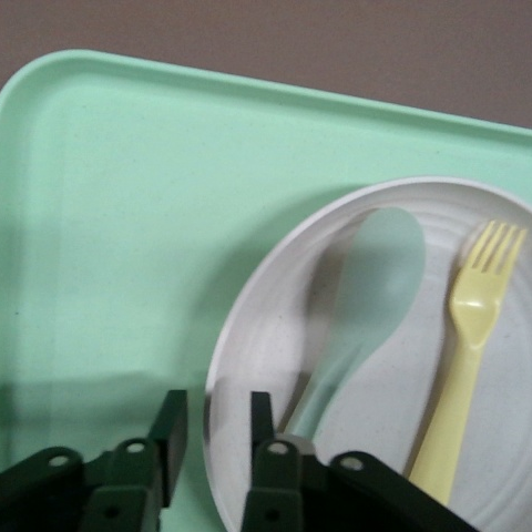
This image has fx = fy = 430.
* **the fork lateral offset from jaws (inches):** right: 4.7
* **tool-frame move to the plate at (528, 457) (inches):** right: 5.9; down: 1.4; forward: 1.8
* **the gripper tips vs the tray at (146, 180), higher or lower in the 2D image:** lower
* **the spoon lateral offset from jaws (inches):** right: 2.6
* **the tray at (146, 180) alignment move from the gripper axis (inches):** left: 1.2; up: 3.9
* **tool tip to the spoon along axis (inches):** 0.5
